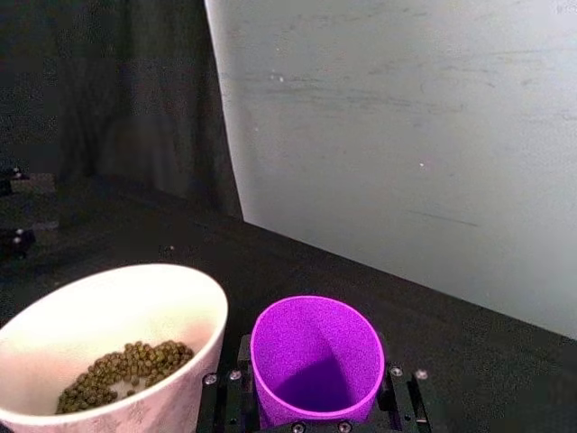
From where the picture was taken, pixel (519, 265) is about 58.4 cm away.
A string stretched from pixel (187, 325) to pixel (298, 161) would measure 59.3 cm.
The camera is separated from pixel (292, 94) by 76.5 cm.
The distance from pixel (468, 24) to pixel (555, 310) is 47.1 cm.
